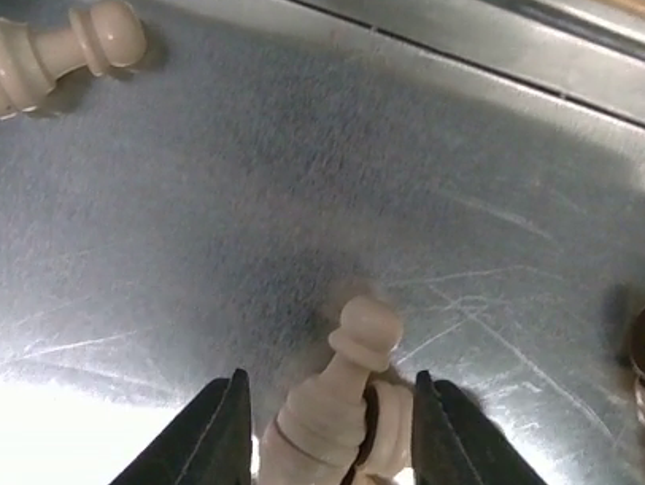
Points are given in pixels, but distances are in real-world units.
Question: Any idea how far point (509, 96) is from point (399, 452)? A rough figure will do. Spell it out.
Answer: sixty-nine millimetres

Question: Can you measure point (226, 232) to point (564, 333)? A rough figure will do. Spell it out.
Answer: sixty-nine millimetres

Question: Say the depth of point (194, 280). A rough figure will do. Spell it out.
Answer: one hundred twenty millimetres

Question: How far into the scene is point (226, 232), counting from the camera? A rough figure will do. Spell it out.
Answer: one hundred nineteen millimetres

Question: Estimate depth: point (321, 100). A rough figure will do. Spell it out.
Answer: one hundred sixteen millimetres

